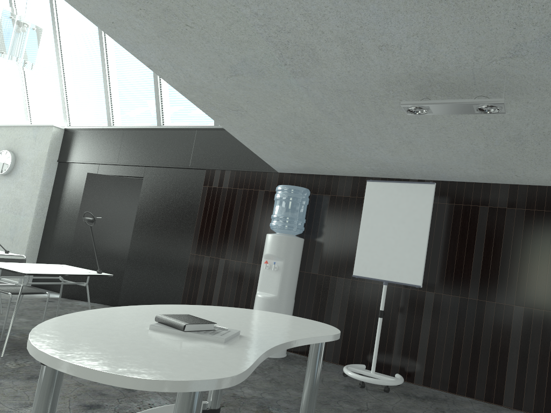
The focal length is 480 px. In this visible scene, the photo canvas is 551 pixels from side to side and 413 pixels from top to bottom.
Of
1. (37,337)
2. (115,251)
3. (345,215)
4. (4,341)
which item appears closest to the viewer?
(37,337)

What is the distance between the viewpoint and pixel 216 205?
5982 millimetres

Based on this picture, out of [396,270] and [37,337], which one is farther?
[396,270]

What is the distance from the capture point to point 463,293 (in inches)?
177

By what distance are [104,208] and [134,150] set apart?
3.05ft

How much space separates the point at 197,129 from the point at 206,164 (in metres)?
0.52

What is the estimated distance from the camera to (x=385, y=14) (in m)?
2.53

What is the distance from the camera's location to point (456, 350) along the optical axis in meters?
4.45

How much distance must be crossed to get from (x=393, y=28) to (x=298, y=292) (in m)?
3.31

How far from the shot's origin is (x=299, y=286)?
528 cm

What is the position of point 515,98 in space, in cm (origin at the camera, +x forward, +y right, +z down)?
(303, 152, -68)

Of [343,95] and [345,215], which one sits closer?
[343,95]

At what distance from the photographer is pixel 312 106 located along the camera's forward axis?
3753mm

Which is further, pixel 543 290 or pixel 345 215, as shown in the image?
pixel 345 215

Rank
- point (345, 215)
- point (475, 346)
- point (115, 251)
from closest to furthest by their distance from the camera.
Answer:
point (475, 346) → point (345, 215) → point (115, 251)

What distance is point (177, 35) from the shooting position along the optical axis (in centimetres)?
317

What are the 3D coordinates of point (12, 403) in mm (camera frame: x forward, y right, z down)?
(2823, -1555, 1163)

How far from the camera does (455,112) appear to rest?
10.0 ft

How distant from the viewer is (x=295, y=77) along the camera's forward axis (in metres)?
3.37

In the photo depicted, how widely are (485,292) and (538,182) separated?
1.10 m

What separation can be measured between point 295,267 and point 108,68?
14.1 feet

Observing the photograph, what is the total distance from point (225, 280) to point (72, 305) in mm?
2166

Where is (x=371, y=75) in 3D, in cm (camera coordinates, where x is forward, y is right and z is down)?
(313, 63, -86)
